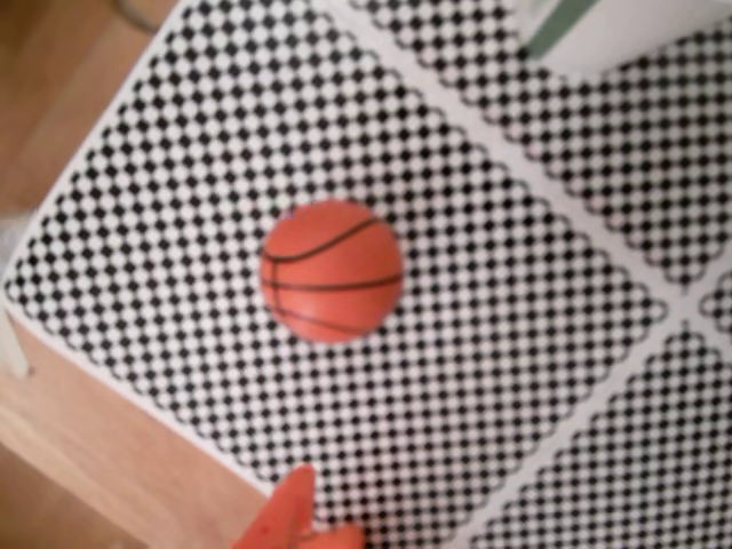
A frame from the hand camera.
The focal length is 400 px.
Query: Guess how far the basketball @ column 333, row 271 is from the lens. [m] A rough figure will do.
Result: 0.14
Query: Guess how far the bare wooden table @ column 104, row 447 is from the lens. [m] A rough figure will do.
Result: 0.22
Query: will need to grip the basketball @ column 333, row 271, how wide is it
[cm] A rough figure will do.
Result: 6
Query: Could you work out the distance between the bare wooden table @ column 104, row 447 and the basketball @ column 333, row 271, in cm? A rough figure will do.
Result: 18
